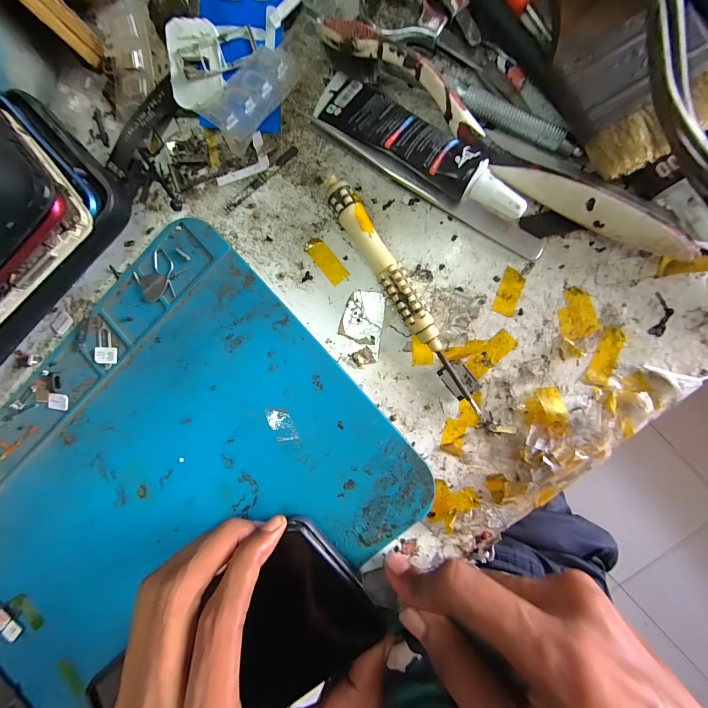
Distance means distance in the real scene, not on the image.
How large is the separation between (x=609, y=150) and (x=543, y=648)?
7.11 inches

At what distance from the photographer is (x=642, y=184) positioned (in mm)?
133

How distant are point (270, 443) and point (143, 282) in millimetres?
110

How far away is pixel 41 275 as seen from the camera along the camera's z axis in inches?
5.49

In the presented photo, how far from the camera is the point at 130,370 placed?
0.171 m

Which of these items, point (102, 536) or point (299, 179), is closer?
point (299, 179)

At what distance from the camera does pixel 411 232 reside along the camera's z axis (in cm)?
14.9

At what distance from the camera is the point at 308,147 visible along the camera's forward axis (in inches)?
6.02

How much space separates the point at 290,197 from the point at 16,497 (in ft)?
0.794

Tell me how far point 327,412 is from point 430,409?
5.2cm

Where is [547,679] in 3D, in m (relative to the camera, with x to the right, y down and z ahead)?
(0.062, 0.104, 0.098)

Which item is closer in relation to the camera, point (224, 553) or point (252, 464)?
point (224, 553)

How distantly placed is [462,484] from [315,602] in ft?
0.407

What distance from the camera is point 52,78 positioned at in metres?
0.159

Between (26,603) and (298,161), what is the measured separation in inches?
12.13

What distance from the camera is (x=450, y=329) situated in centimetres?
14.9

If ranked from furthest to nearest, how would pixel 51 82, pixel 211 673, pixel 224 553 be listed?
pixel 51 82
pixel 224 553
pixel 211 673

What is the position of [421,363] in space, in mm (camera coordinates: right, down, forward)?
(33, 5, 151)

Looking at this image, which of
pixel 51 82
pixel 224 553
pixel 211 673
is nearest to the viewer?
pixel 211 673

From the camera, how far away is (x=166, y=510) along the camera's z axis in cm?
17.3

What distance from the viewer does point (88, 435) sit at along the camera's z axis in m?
0.175

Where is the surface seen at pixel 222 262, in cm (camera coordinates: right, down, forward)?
(-6.8, -4.8, 15.9)
